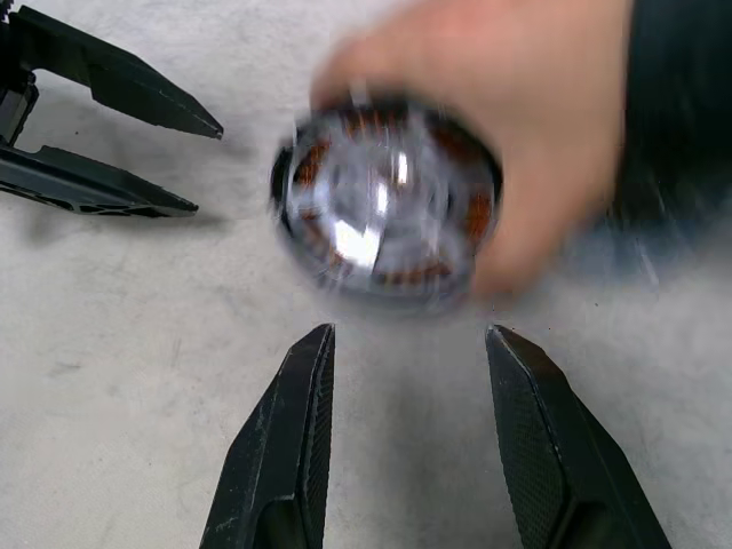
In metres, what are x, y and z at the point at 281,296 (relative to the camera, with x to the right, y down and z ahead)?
(-0.029, 0.008, 0.167)

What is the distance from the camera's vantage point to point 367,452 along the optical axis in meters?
0.14

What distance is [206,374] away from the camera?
0.497 feet

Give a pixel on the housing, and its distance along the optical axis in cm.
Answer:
(389, 213), 13.4 cm

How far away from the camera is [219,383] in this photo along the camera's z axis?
0.15 metres

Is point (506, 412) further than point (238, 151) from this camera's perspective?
No

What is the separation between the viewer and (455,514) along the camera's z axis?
0.426ft

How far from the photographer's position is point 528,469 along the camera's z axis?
76mm

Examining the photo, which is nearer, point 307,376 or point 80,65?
point 307,376

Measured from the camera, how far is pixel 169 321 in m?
0.16

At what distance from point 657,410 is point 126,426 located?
17.4cm

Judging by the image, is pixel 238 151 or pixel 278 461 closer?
pixel 278 461

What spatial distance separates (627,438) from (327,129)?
136 millimetres

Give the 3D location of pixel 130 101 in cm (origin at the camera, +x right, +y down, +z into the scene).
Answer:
(-9.0, -6.8, 17.5)

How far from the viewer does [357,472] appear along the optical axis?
0.443ft

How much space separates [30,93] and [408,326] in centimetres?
16.5

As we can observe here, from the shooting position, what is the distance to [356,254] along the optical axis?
13.7 centimetres

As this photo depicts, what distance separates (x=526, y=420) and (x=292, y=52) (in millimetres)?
231
